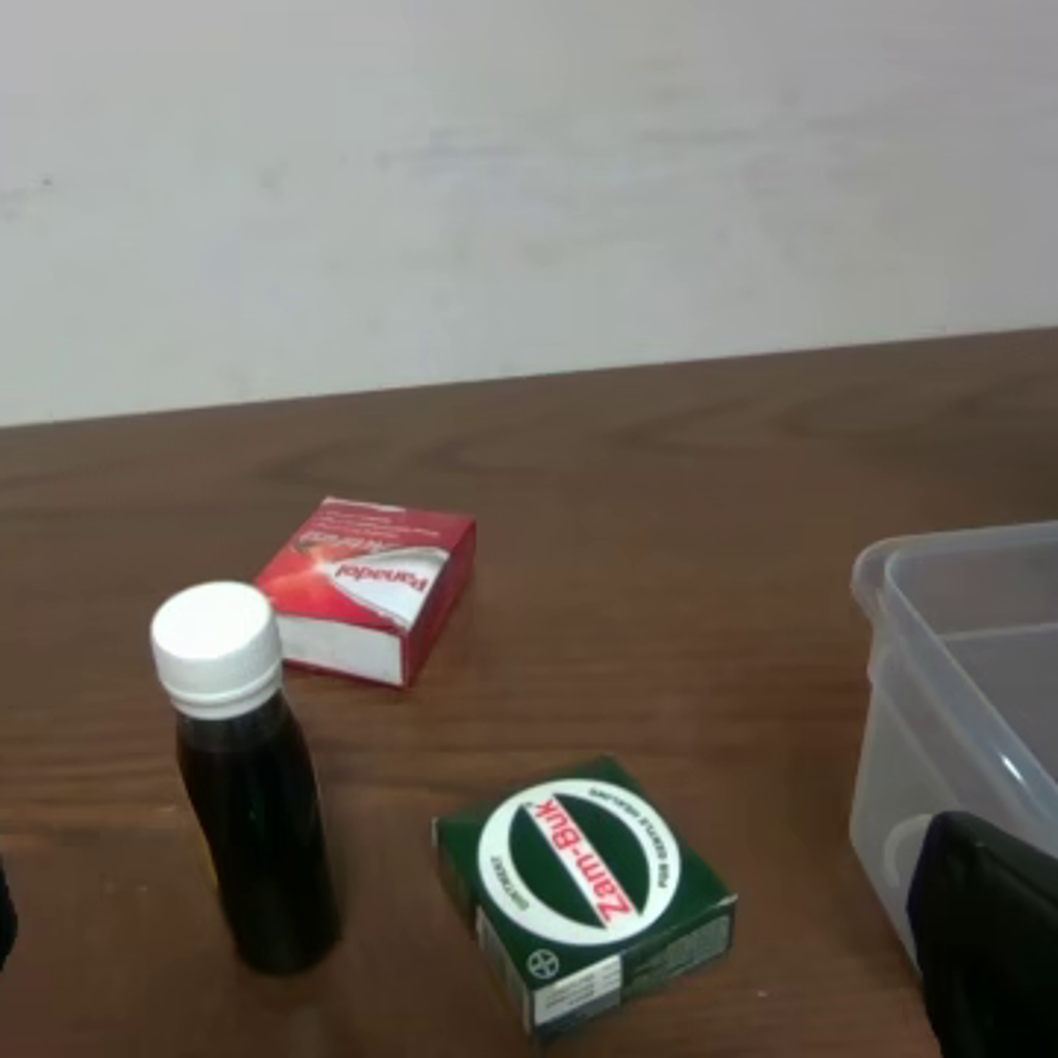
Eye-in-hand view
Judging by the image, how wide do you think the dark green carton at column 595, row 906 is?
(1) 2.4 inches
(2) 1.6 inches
1
